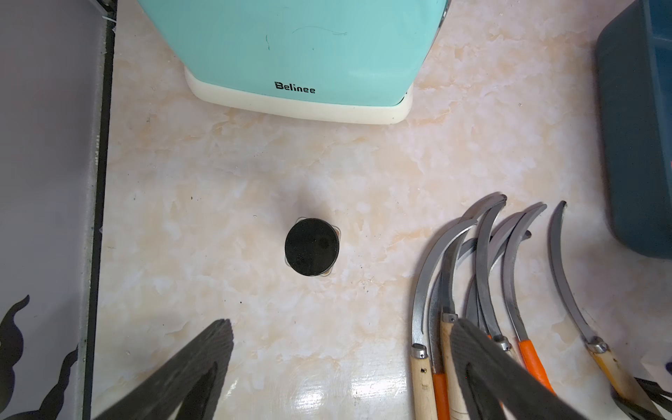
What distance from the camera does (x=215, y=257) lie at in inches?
10.66

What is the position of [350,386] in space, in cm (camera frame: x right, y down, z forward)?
(1.3, 19.2, 26.0)

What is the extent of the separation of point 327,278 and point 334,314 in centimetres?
3.9

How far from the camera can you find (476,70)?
0.341 m

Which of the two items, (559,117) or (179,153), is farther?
(559,117)

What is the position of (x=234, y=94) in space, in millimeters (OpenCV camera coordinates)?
(-120, -115, 271)

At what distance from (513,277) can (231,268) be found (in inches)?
13.63

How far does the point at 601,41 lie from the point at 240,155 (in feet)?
1.739

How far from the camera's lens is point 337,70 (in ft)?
0.722

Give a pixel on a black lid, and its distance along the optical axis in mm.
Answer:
(312, 247), 180 mm

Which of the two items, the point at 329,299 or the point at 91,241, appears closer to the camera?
the point at 329,299

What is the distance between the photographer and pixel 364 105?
0.275 m

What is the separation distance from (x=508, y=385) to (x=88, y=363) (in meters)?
0.425

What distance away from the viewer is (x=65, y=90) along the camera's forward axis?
290mm

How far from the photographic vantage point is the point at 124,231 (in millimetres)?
267

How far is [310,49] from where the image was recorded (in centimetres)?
19.8

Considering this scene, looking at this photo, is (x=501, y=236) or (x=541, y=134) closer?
(x=501, y=236)

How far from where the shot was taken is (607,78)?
0.323m
